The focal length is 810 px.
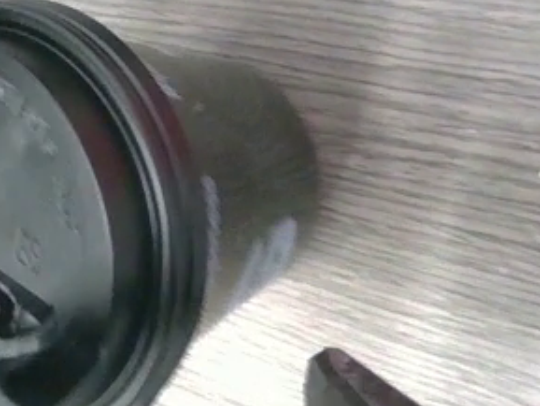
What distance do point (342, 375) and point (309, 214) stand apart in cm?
9.7

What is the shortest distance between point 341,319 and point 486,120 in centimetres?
6.6

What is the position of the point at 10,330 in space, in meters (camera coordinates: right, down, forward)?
(-0.049, 0.024, 0.146)

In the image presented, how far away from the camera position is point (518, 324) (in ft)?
0.68

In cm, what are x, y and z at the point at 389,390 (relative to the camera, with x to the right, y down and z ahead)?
(1.7, 2.8, 12.1)

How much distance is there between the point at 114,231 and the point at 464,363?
0.12 meters

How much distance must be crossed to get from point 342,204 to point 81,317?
0.10 metres

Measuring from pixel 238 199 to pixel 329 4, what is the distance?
7.7 centimetres

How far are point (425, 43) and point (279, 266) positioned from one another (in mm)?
67

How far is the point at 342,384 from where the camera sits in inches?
4.87

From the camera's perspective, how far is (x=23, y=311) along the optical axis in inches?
5.67

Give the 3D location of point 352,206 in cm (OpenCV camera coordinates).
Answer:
(2.1, 0.1, 22.4)

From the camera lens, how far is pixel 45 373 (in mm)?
144

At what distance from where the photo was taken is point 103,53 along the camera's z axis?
0.464 ft

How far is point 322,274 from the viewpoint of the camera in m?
0.23

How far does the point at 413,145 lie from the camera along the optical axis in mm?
214

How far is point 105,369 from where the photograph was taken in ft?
0.46

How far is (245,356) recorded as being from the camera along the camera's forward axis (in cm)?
24.6
